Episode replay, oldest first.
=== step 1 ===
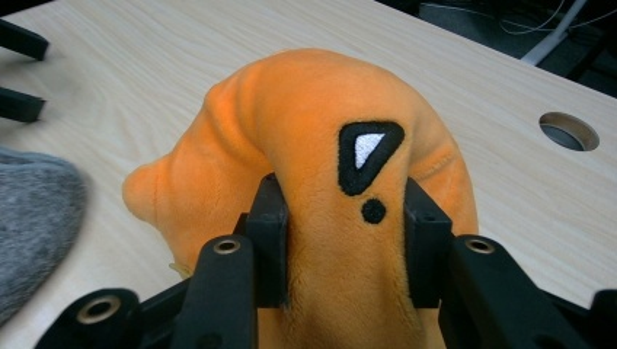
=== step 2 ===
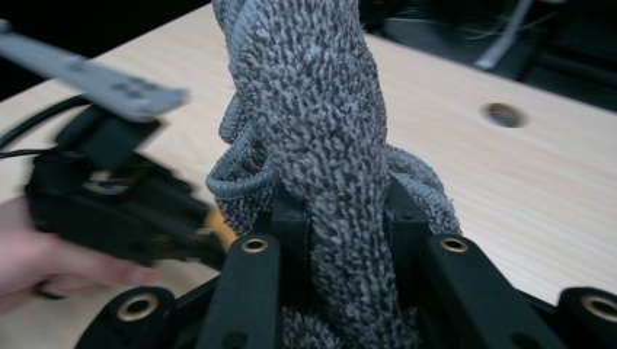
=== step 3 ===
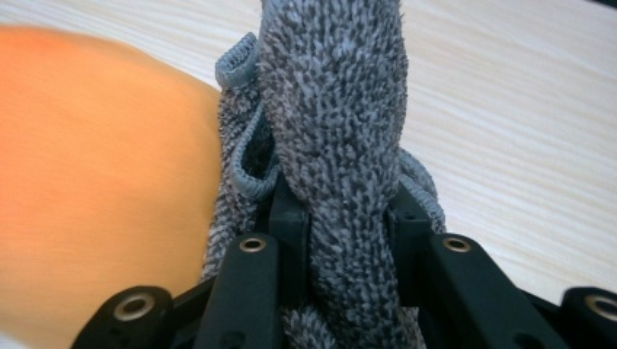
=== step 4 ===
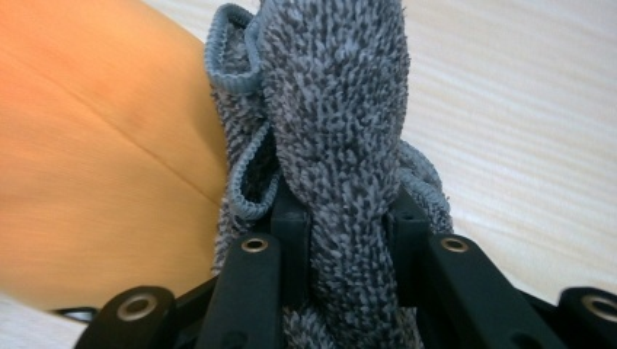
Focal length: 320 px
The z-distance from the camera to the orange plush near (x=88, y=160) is 114 millimetres.
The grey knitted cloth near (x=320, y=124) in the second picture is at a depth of 73 millimetres.
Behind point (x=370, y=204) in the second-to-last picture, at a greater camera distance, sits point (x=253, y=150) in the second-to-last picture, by 22 millimetres.
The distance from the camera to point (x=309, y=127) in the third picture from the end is 74 millimetres.
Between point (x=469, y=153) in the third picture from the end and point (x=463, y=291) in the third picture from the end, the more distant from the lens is point (x=469, y=153) in the third picture from the end.
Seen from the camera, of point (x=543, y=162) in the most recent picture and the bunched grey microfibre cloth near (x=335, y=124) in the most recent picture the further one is point (x=543, y=162) in the most recent picture.
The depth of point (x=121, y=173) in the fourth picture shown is 117 millimetres.
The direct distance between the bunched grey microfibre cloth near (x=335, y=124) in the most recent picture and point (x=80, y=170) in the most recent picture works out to 99 millimetres.
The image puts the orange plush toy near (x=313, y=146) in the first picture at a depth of 81 millimetres.
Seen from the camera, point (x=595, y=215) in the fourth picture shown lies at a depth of 199 millimetres.
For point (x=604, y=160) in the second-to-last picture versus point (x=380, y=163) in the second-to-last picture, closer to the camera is point (x=380, y=163) in the second-to-last picture.
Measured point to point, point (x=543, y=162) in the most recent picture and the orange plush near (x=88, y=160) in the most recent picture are 258 millimetres apart.
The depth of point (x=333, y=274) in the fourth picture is 75 millimetres.
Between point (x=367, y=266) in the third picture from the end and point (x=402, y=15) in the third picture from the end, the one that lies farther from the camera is point (x=402, y=15) in the third picture from the end.
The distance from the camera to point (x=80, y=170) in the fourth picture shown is 114 millimetres.
